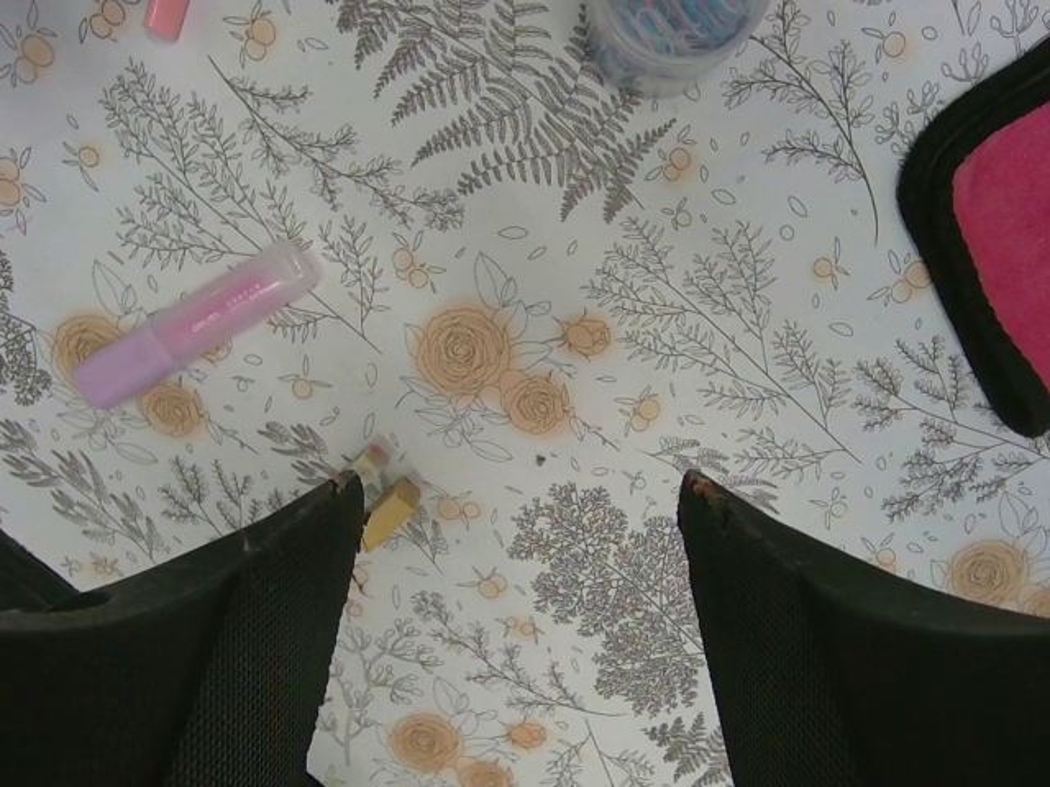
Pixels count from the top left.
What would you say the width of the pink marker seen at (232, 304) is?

About 0.9 inches.

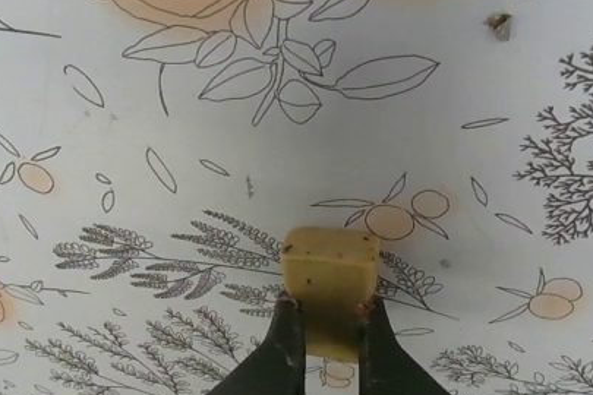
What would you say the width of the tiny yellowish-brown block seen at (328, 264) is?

About 0.8 inches.

